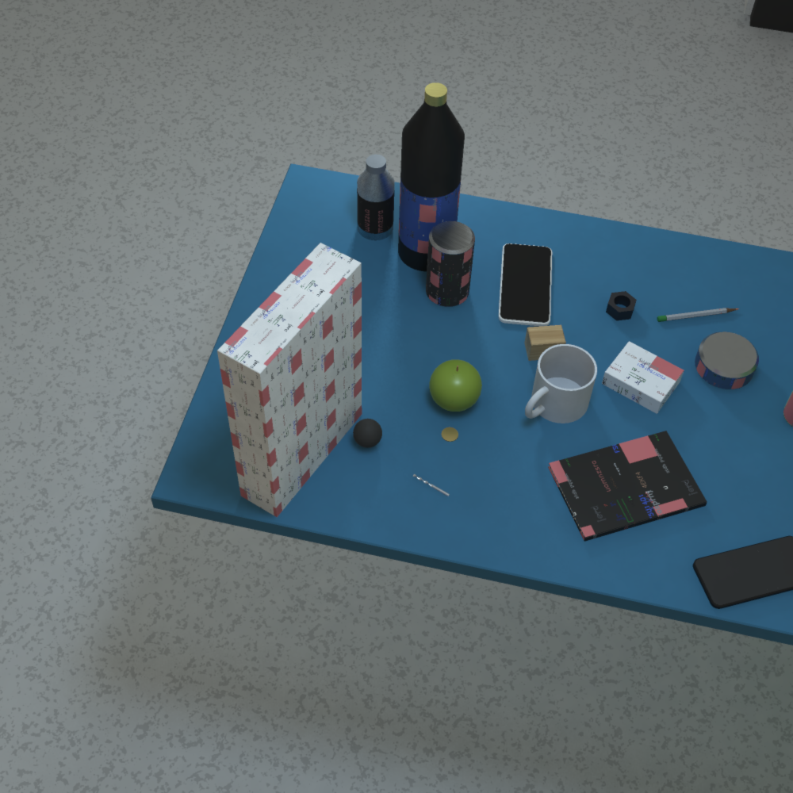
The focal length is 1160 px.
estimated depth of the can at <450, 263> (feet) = 5.4
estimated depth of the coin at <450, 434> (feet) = 5.2
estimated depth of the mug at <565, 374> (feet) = 5.4
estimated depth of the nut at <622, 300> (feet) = 5.7
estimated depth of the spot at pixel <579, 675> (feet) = 7.3
